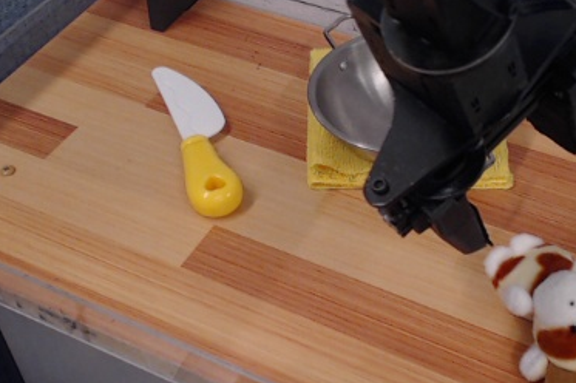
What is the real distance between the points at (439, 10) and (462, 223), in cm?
10.1
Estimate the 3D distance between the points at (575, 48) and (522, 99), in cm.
2.5
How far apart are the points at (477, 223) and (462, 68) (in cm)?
8.6
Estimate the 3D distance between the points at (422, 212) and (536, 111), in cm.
7.7
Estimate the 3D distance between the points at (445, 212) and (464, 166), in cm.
2.0
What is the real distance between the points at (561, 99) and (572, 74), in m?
0.016
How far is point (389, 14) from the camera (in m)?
0.272
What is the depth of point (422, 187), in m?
0.313
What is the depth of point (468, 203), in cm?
31.9
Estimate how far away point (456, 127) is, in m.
0.306
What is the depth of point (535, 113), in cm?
37.0
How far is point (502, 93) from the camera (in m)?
0.297
